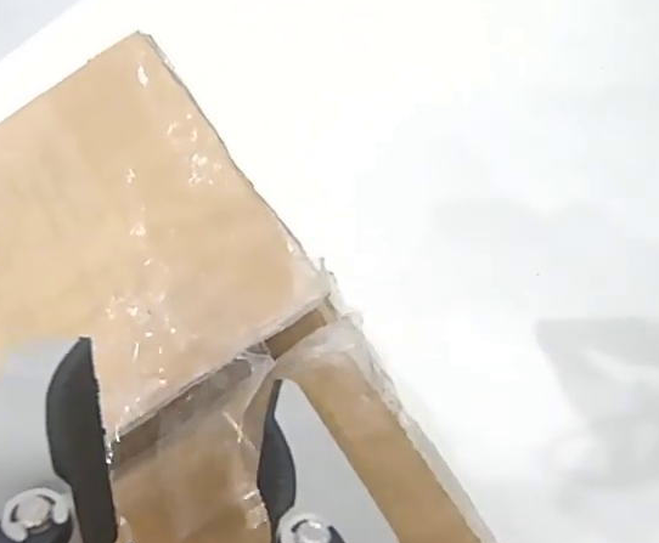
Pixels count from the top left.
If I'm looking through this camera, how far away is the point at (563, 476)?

0.295 m

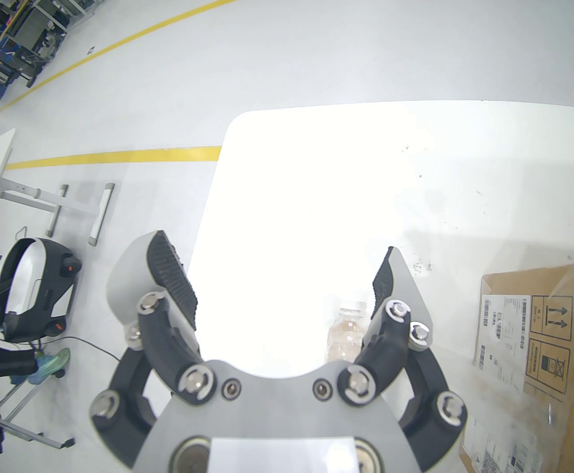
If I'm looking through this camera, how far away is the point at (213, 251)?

0.429 m

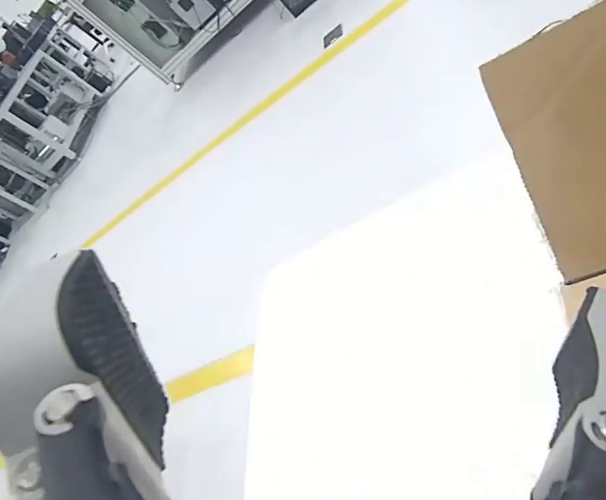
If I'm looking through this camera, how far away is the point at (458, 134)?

1.475 m

